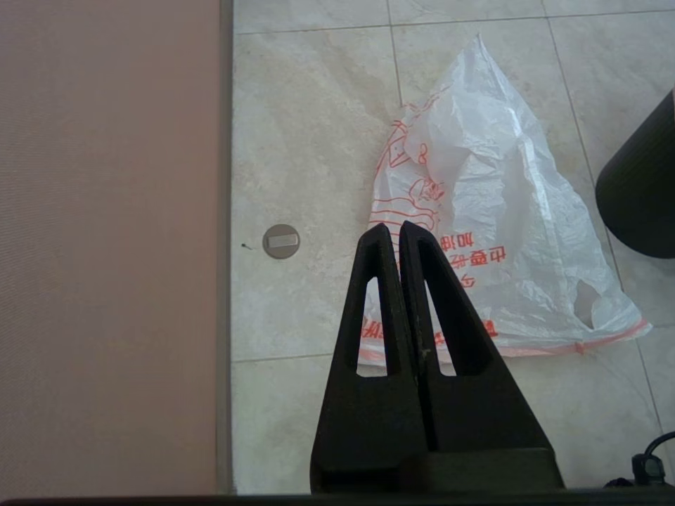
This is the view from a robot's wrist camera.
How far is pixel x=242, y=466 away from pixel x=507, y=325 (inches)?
Straight line: 16.3 in.

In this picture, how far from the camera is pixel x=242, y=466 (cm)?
Looks like 63.6 cm.

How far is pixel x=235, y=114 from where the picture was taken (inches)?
Close to 33.6 in.

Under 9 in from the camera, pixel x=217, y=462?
no

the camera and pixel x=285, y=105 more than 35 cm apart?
yes

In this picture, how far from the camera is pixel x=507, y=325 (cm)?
62.1 cm from the camera.

